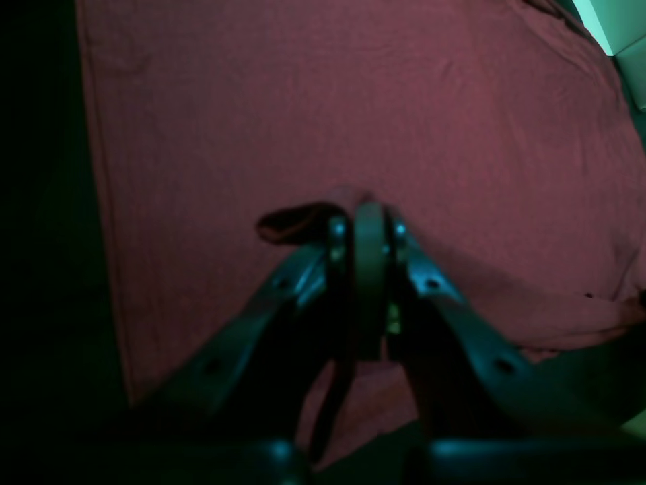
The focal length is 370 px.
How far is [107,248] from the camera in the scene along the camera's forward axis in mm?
255

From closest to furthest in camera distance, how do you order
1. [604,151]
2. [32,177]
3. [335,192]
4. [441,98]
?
[32,177]
[335,192]
[441,98]
[604,151]

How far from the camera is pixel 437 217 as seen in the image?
351 millimetres

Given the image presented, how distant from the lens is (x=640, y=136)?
0.532 meters

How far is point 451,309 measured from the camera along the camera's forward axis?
7.3 centimetres

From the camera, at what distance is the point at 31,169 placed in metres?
0.255

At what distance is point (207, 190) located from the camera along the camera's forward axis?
11.26 inches

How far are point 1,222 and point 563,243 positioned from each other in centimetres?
50.9

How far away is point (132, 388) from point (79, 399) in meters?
0.028

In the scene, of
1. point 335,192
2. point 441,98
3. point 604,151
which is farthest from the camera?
point 604,151

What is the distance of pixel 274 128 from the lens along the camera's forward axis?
0.317 m

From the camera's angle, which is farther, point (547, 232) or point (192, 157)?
point (547, 232)

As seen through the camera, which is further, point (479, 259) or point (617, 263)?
point (617, 263)

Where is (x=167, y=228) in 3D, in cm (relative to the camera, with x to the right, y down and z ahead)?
(-10.8, -1.0, 27.0)

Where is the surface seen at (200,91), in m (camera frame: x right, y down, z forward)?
(-0.097, -0.121, 0.306)

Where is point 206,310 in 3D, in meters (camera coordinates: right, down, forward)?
(-0.080, 0.048, 0.264)

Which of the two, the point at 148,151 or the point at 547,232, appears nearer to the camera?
the point at 148,151

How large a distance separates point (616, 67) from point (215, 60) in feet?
2.110

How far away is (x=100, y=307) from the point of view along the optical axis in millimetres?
246

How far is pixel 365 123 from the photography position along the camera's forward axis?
1.152 feet

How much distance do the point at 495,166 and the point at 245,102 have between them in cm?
27.6

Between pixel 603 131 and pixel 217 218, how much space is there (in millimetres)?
555

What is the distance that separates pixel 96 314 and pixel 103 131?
12.8cm
